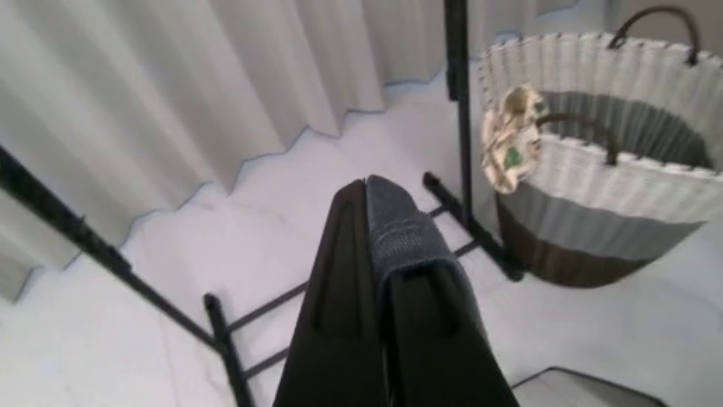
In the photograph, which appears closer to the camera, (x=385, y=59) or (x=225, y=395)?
(x=225, y=395)

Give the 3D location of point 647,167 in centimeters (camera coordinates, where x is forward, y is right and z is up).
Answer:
(70.7, 42.9, 5.4)

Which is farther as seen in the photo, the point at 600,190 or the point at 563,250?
the point at 563,250

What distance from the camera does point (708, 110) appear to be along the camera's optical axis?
84.5cm

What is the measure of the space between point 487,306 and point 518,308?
0.07 meters

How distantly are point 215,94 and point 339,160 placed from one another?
1.431ft

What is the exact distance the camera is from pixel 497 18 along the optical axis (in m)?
1.60

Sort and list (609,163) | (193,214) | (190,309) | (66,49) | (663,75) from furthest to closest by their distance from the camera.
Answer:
(193,214) > (190,309) > (66,49) > (663,75) > (609,163)

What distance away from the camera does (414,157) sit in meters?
1.43

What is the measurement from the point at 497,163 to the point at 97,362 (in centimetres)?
115.3

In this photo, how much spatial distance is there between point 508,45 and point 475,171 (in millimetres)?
399

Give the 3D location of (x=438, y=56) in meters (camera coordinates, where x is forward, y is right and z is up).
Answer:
(1.591, 0.265, 0.507)

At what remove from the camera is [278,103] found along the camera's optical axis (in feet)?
4.67

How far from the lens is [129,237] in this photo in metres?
1.46

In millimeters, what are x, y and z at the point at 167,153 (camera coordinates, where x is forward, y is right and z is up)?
(1379, -607, 156)

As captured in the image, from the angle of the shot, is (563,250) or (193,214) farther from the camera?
(193,214)

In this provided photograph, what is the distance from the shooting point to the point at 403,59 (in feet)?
5.12

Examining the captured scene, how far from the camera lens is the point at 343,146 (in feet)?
4.98

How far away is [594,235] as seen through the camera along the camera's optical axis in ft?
2.89

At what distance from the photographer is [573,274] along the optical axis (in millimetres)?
1016

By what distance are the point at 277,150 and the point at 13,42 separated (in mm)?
780

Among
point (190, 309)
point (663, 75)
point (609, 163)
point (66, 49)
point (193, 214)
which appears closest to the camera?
point (609, 163)

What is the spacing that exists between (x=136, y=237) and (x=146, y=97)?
1.634ft
